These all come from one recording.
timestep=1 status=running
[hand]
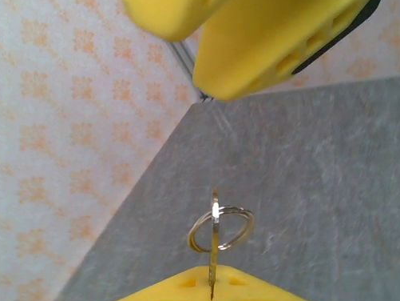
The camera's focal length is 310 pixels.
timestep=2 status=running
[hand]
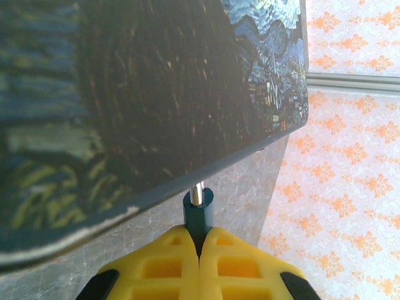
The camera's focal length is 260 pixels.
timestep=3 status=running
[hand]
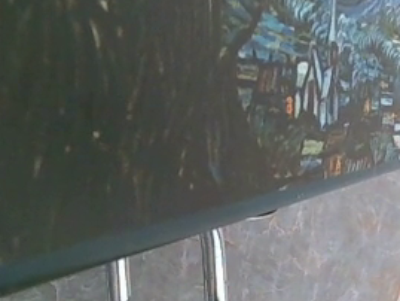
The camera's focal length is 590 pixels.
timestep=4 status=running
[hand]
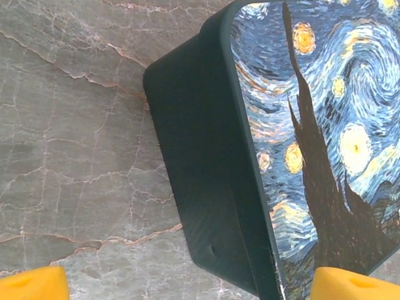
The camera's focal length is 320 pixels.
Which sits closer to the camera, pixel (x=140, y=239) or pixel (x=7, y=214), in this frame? pixel (x=7, y=214)
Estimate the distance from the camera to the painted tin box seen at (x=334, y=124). ~5.4 inches
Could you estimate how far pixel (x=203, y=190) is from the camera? ~5.8 inches
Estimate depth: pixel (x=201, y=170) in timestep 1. ~24.9 inches
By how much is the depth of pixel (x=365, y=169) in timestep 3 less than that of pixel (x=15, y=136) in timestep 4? 1.0 inches
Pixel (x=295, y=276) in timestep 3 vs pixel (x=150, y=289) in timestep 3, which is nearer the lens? pixel (x=150, y=289) in timestep 3
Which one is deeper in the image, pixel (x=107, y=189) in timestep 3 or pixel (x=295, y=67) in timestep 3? pixel (x=295, y=67) in timestep 3
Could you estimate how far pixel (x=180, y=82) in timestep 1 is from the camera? ~33.8 inches
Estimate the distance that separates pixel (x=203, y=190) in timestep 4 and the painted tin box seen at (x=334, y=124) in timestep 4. ~2.5 inches
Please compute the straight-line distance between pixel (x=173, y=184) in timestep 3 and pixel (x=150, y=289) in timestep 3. ~6.0 inches
